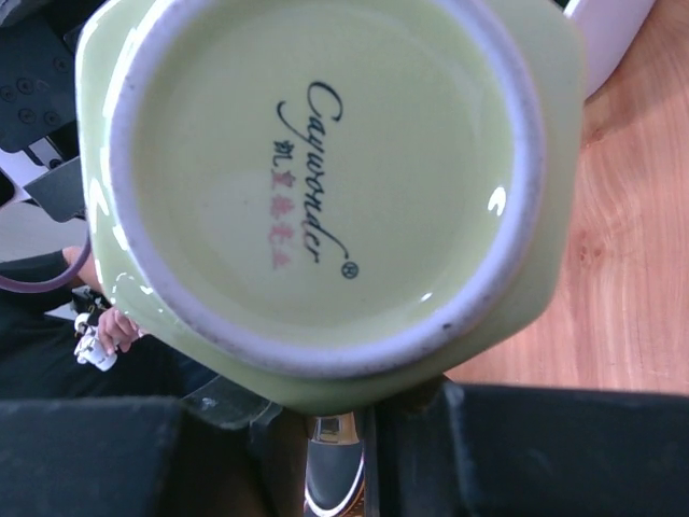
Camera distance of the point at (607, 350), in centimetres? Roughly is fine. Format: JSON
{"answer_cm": 28}
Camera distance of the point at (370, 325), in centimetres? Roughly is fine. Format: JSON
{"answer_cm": 6}
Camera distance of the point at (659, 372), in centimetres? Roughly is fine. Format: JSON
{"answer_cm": 25}
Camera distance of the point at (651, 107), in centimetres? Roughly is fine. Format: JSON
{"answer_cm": 30}
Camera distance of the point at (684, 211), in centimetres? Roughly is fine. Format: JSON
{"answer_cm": 27}
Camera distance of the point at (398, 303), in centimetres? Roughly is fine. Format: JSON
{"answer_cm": 6}
